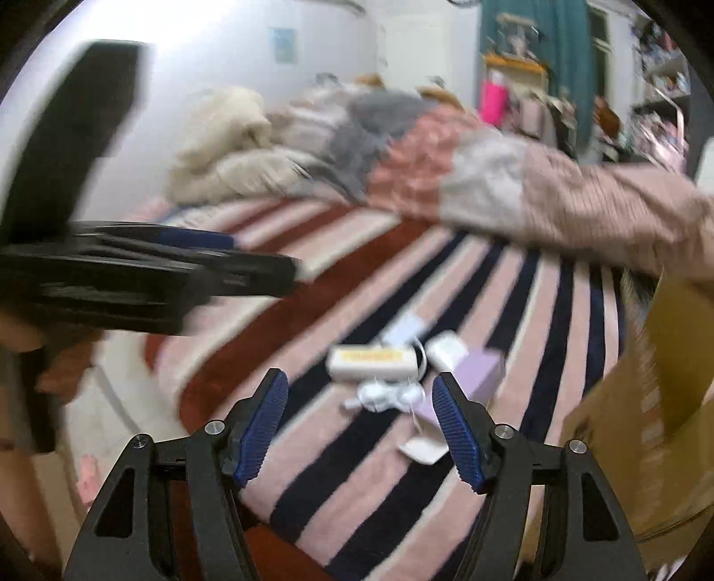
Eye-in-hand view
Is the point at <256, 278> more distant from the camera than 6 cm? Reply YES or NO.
YES
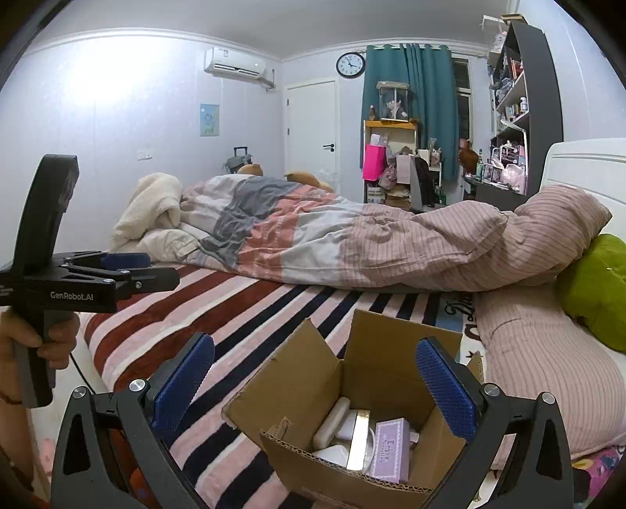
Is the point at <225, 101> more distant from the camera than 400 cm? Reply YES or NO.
NO
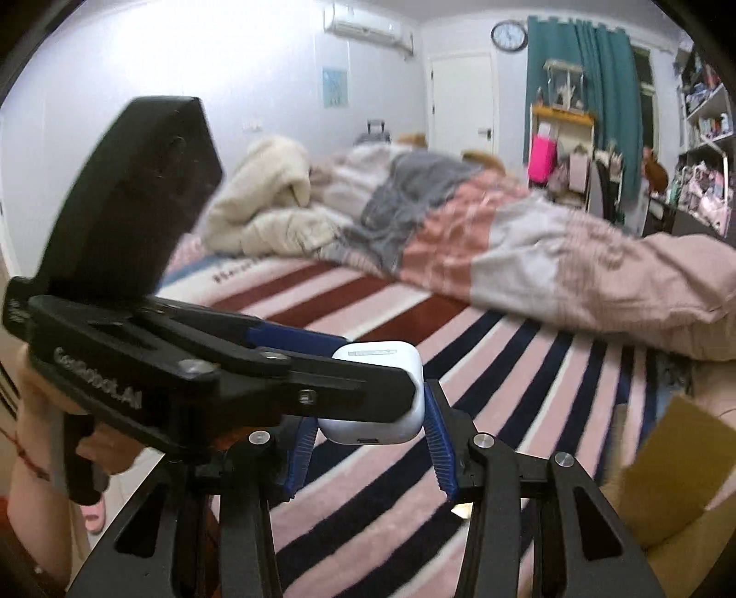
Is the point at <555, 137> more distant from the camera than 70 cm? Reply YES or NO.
YES
